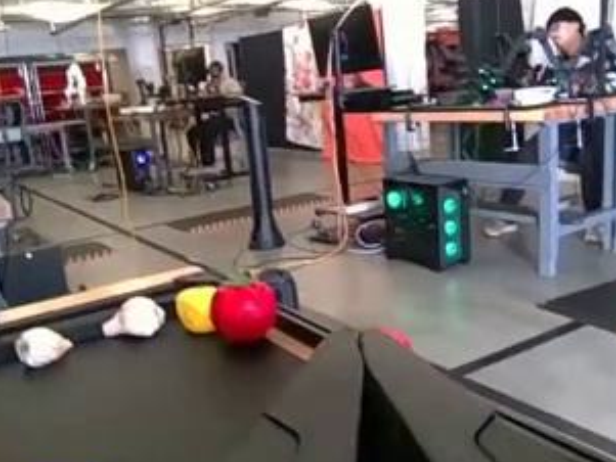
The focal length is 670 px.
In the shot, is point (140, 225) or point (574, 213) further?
point (140, 225)

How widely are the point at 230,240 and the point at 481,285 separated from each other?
5.249ft

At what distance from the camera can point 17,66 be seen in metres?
5.119

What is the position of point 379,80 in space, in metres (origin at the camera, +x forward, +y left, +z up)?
(4.420, -0.466, 0.987)

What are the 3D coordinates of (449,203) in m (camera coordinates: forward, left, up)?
(3.605, -0.755, 0.146)

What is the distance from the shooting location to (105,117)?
17.706 feet

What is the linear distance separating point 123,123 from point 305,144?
5.058 ft

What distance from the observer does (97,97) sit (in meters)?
5.360

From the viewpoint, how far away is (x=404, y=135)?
4029mm

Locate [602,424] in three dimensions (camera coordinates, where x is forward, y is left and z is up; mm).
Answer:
(2011, -889, -586)

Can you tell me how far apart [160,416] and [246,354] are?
13.1 centimetres

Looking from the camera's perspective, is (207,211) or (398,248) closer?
(398,248)

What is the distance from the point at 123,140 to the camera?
18.037 ft

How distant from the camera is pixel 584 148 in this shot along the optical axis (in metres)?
3.725

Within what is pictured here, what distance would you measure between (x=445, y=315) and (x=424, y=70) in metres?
1.841

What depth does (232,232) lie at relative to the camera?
432.1 cm

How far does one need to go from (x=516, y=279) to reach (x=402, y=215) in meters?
0.767

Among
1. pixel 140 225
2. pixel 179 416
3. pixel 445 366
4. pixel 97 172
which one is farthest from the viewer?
pixel 97 172

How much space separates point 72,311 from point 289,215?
395.0 centimetres

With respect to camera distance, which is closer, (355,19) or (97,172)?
(355,19)

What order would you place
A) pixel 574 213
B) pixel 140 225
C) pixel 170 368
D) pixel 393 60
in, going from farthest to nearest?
pixel 140 225 → pixel 393 60 → pixel 574 213 → pixel 170 368

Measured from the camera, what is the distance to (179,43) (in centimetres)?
549.2

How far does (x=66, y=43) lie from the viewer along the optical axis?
206.95 inches
